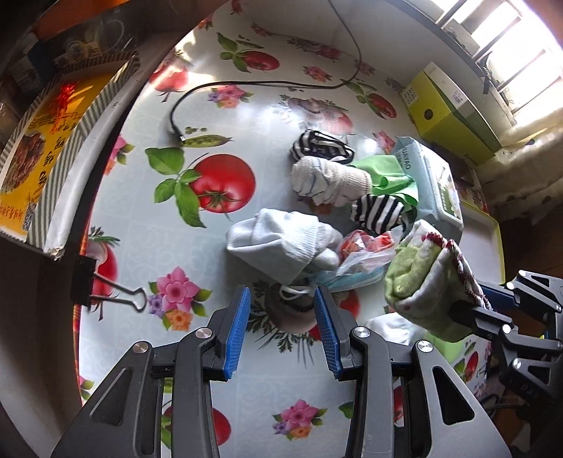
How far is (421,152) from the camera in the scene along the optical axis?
8.90 inches

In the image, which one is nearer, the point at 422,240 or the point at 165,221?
the point at 422,240

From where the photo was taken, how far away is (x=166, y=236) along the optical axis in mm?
181

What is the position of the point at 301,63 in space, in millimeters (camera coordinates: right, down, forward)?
(39, -316, 303)

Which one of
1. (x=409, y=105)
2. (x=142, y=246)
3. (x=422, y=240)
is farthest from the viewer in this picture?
(x=409, y=105)

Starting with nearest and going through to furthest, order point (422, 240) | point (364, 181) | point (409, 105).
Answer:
point (422, 240), point (364, 181), point (409, 105)

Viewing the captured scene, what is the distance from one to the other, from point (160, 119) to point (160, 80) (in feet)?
0.194

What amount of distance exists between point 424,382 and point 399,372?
0.65 inches

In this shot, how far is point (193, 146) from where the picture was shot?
0.208m

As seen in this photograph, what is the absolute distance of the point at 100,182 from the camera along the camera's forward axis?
0.164 m

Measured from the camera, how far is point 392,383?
0.162ft

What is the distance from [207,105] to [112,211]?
0.169 metres

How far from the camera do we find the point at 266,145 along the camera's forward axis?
23.2 centimetres

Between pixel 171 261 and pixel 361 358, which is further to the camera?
pixel 171 261

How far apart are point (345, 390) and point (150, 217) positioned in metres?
0.270

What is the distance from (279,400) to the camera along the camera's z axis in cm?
16.8

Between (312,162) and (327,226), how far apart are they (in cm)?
6.1

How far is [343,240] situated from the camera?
0.188 meters

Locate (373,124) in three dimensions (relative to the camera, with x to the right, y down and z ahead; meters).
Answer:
(0.156, -0.185, 0.301)

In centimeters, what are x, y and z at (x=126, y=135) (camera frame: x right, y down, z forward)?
(-17.1, -11.2, 17.5)

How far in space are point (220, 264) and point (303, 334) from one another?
103 mm

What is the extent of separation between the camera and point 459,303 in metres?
0.105

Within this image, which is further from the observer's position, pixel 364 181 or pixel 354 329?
pixel 364 181
